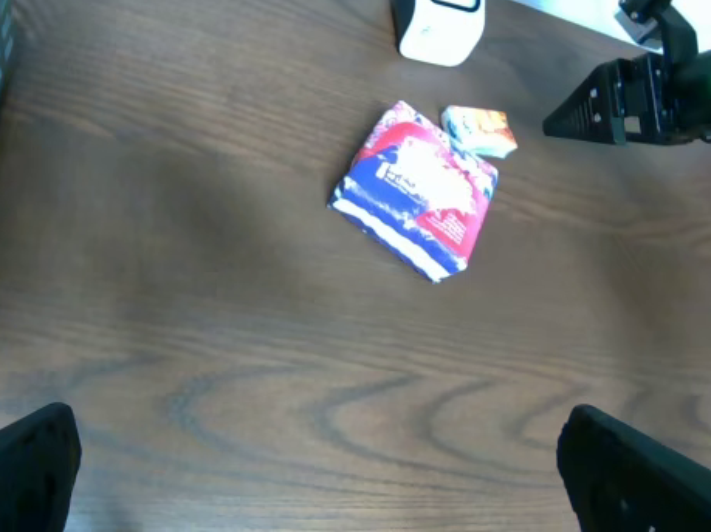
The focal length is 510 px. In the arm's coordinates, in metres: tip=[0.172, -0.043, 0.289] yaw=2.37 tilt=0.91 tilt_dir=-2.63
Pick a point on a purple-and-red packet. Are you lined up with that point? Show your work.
Purple-and-red packet: pixel (415, 189)
Where the gripper would land if lowered vertically: (167, 457)
Gap right in the picture ≈ 0.182 m
Gap up in the picture ≈ 0.223 m
Picture right, in the arm's axes = (cos(yaw), sin(yaw)) = (cos(2.37), sin(2.37)) = (-0.717, 0.697)
Picture up, in the arm's axes = (-sin(yaw), cos(yaw)) = (-0.697, -0.717)
Move = gap right × picture right + gap up × picture up = 0.182 × (-0.717, 0.697) + 0.223 × (-0.697, -0.717) = (-0.286, -0.033) m
New position = tip + move = (0.172, -0.043) + (-0.286, -0.033) = (-0.114, -0.076) m
Distance to move = √((-0.286)² + (-0.033)²) = 0.288 m
Lined up (within 0.02 m)? 0.288 ≥ 0.02, so no
